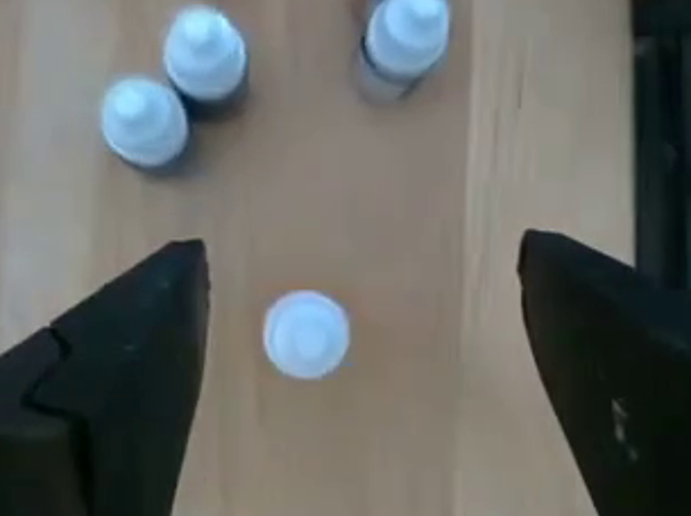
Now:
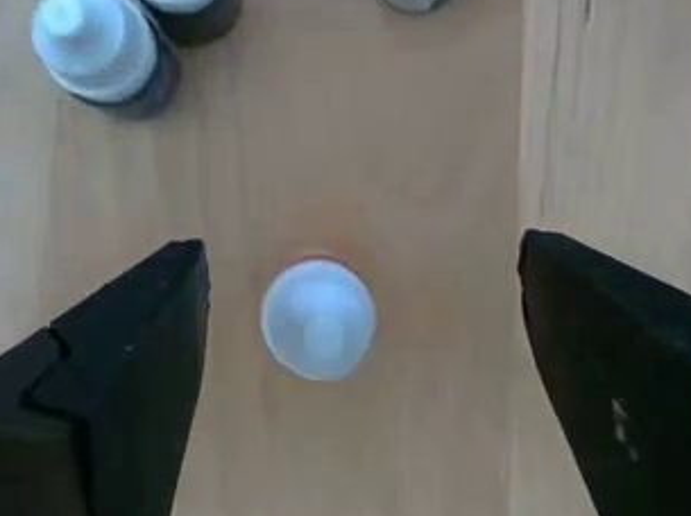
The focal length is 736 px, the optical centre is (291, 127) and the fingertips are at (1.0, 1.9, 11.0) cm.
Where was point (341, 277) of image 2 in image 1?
[323, 304]
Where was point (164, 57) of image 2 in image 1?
[189, 132]
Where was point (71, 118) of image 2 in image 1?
[112, 179]
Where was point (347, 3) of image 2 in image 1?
[332, 94]
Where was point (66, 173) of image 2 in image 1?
[109, 222]
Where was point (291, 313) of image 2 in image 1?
[284, 330]
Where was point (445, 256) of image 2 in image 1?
[404, 293]
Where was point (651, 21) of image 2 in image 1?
[569, 113]
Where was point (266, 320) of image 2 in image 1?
[264, 334]
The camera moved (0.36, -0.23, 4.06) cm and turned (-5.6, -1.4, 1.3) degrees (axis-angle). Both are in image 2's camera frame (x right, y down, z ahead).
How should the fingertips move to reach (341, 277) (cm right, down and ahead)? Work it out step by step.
In image 1: (323, 304)
Lens distortion: small
Corrected for the turn = (323, 304) rotated by (5.6, 1.4, -1.3) degrees = (343, 229)
Disparity in y = 229 - 277 = -48 px
Pixels from centre = 229 - 127 = 102 px
Depth = (focal length * move down - pixels from centre * move ahead) / disparity = (736 * (-0.23) - 102 * 4.06) / (-48) = (-169.28 - 414.12) / (-48) = -583.4 / (-48) = 12.2 cm
Right of the camera = (x - centre x) * depth / focal length = (341 - 291) * 12.2 / 736 = 0.8 cm
Down from the camera = (y - centre y) * depth / focal length = (277 - 127) * 12.2 / 736 = 2.5 cm
Offset = (right, down, depth) - fingertips = (0.8, 2.5, 12.2) - (1.0, 1.9, 11.0) = (-0.2, 0.6, 1.2) cm
Between the fingers? maybe
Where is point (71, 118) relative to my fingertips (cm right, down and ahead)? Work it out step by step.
In image 1: (112, 179)
Lens distortion: small
Corrected for the turn = (112, 179) rotated by (5.6, 1.4, -1.3) degrees = (132, 111)
Disparity in x = 132 - 71 = 61 px
Pixels from centre = 132 - 291 = -159 px
Depth = (focal length * move right - pixels from centre * move ahead) / disparity = (736 * 0.36 - (-159) * 4.06) / 61 = (264.96 - (-645.54)) / 61 = 910.5 / 61 = 14.9 cm
Right of the camera = (x - centre x) * depth / focal length = (71 - 291) * 14.9 / 736 = -4.5 cm
Down from the camera = (y - centre y) * depth / focal length = (118 - 127) * 14.9 / 736 = -0.2 cm
Offset = (right, down, depth) - fingertips = (-4.5, -0.2, 14.9) - (1.0, 1.9, 11.0) = (-5.5, -2.1, 3.9) cm
Between the fingers? no
